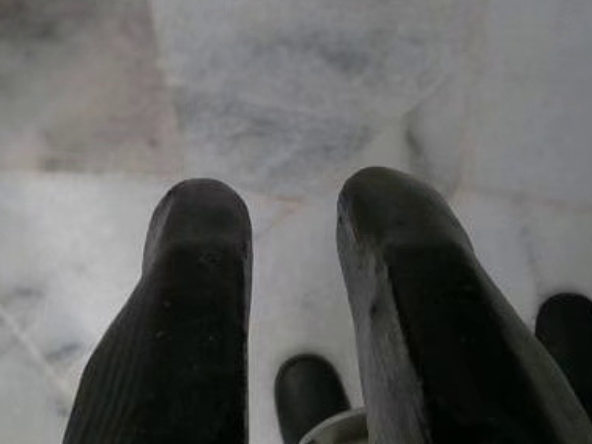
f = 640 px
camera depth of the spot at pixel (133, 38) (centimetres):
61
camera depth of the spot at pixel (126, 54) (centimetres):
61
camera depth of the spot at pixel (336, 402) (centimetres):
59
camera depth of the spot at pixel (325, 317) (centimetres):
63
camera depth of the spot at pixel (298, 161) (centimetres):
62
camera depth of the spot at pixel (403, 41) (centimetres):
63
